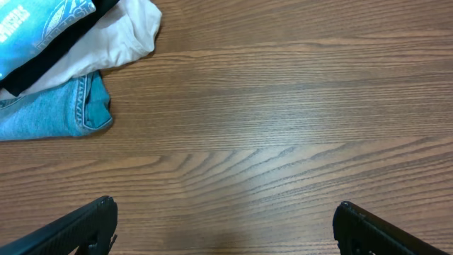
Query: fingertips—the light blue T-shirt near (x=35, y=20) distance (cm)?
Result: about 28.5 centimeters
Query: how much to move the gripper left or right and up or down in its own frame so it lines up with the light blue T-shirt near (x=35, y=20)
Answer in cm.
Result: left 19.9 centimeters, up 6.9 centimeters
